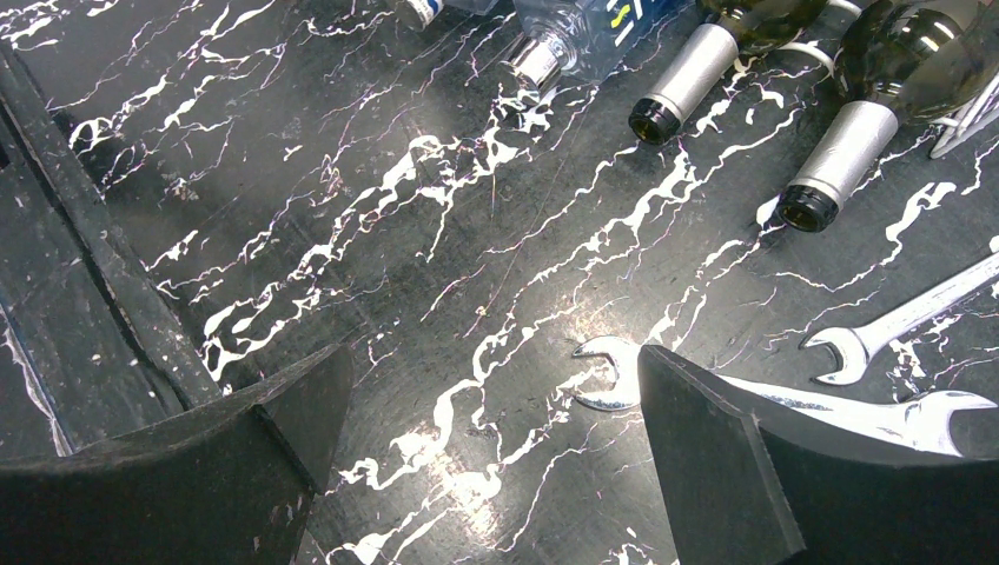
Wedging a spacer between the wine bottle near (751, 26) and the small labelled bottle near (917, 58), should it be placed just right or left of the wine bottle near (751, 26) in the image?
A) left
B) right
B)

Moving a pointer leftward across the image, is the small labelled bottle near (917, 58) reached after the wine bottle near (751, 26)?
A) yes
B) no
B)

